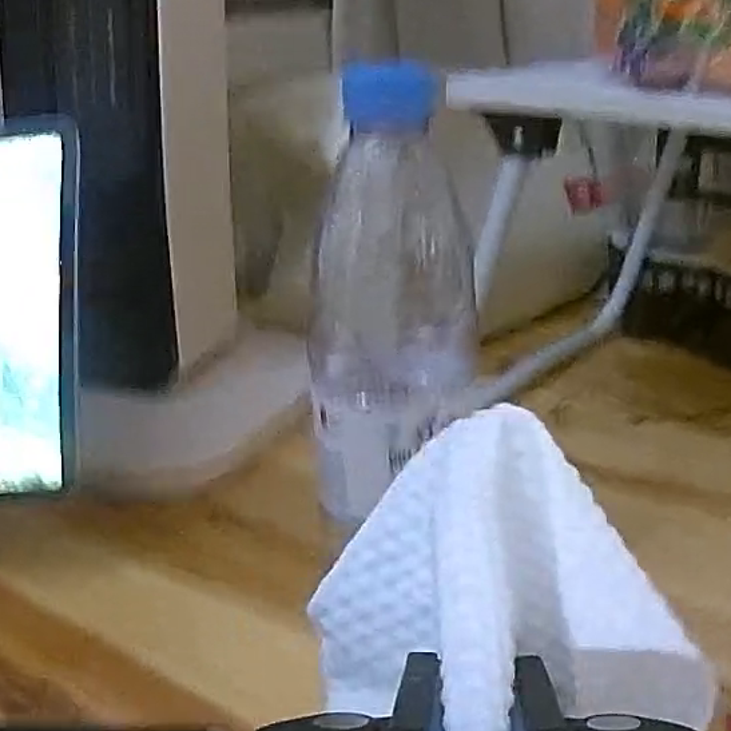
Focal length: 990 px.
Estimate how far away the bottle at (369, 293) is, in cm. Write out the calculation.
True span ≈ 5.8 cm
Edges: (313, 293), (473, 293)
Span in pixels = 473 - 313 = 160 px
Depth = focal length · true span / span in pixels = 990 · 5.8 / 160 = 35.9 cm
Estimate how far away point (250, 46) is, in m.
0.738
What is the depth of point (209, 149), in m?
0.543
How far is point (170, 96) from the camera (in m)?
0.492
